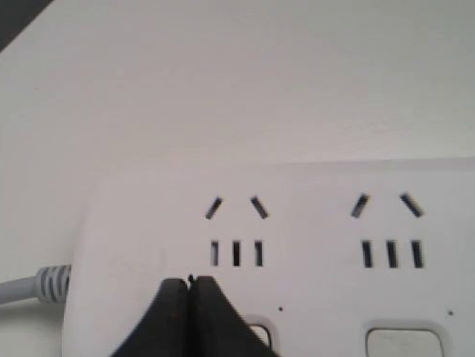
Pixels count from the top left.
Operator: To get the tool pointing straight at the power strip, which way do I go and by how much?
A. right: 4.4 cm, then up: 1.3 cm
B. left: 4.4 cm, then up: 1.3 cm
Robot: A
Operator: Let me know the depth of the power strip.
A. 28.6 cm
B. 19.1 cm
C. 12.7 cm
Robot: C
